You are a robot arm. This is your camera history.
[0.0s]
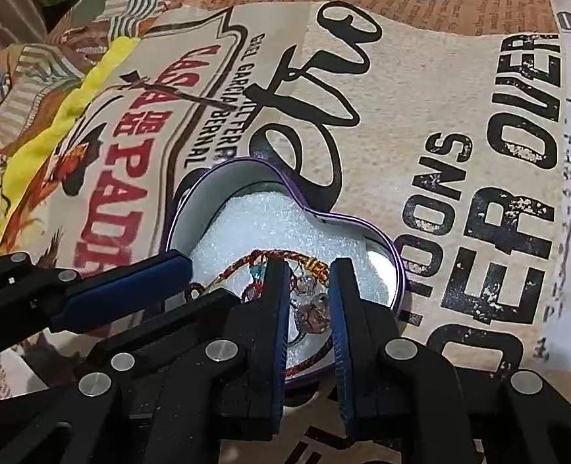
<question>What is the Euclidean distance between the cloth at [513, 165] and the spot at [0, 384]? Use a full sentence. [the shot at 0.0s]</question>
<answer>Measured in 3D, the distance from the cloth at [513, 165] to the spot at [0, 384] is 12.3 inches.</answer>
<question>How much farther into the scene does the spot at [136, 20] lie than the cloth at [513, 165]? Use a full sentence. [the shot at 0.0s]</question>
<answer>The extra depth of the spot at [136, 20] over the cloth at [513, 165] is 21.5 inches.</answer>
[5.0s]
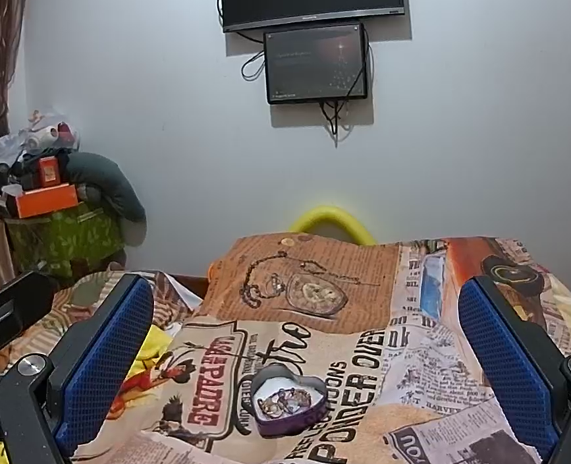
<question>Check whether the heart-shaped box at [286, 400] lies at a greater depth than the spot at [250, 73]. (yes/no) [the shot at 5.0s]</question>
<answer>No.</answer>
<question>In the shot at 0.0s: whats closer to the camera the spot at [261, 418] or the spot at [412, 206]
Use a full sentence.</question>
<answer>Weighing the spot at [261, 418] against the spot at [412, 206] for camera distance, the nearer is the spot at [261, 418].</answer>
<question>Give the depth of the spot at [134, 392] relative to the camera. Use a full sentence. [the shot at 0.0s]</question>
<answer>Along the camera's viewing axis, the spot at [134, 392] is 3.0 inches out.</answer>
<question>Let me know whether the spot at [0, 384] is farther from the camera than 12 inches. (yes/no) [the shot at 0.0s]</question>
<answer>No.</answer>
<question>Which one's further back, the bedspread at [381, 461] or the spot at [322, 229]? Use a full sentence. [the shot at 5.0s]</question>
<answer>Between the bedspread at [381, 461] and the spot at [322, 229], the one lying at greater depth is the spot at [322, 229].</answer>
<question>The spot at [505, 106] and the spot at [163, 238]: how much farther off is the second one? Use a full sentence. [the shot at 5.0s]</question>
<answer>The depth offset of the spot at [163, 238] relative to the spot at [505, 106] is 23.5 inches.</answer>
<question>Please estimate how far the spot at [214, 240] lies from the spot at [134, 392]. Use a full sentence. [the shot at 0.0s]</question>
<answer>Going straight from the spot at [214, 240] to the spot at [134, 392] covers 4.3 inches.</answer>
